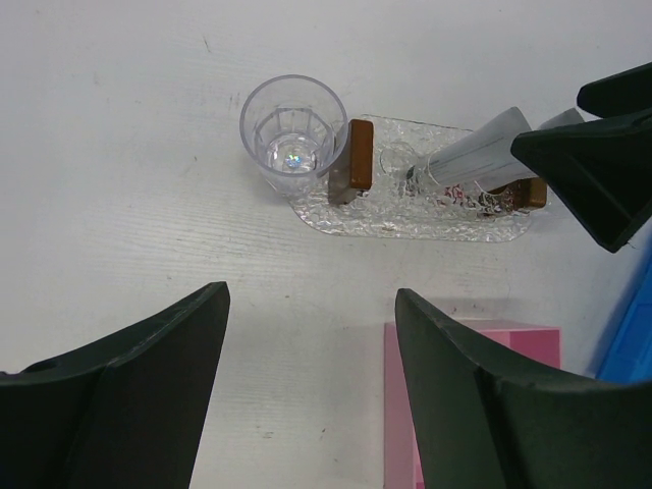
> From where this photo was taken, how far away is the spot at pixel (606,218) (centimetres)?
19.8 centimetres
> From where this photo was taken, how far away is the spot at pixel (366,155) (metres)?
0.332 metres
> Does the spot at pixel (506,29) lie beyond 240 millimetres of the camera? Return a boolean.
true
